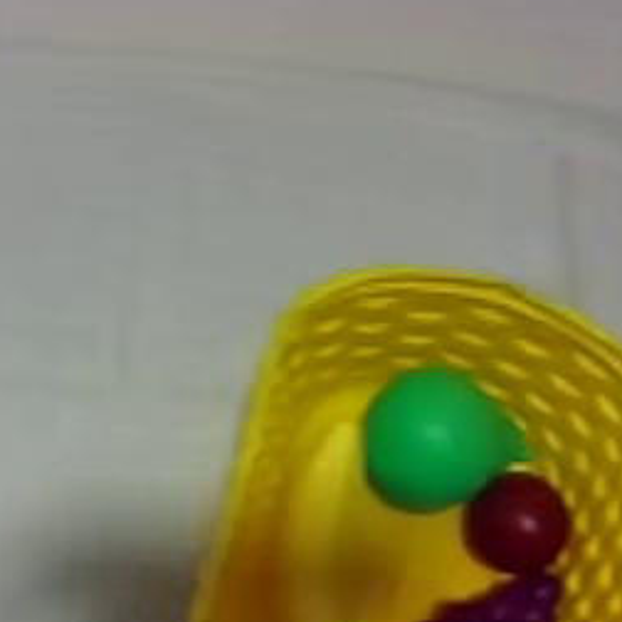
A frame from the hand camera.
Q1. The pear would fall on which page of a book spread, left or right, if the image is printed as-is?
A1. Right

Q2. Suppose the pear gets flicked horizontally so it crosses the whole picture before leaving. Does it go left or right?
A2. Left

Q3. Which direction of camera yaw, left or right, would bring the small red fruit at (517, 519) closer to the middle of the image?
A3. Right

